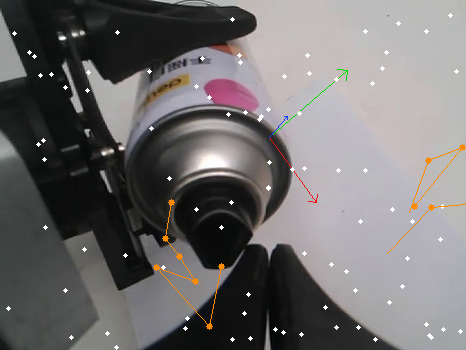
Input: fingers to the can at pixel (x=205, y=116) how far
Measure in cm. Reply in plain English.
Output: From the fingertips, the distance to the can at pixel (x=205, y=116) comes to 6.1 centimeters.
